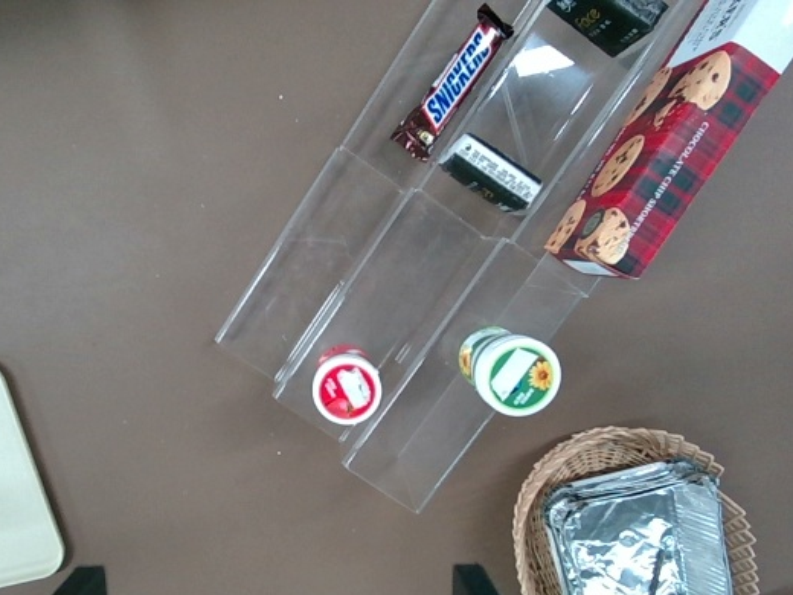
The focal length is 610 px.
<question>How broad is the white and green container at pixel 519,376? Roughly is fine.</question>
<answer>Around 2 inches.</answer>
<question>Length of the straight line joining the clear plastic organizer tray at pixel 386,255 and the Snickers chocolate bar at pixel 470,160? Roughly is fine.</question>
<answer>Around 6 inches.</answer>
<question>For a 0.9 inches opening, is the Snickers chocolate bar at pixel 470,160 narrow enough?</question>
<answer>No.</answer>
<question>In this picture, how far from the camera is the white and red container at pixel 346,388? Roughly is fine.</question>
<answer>Around 17 inches.</answer>
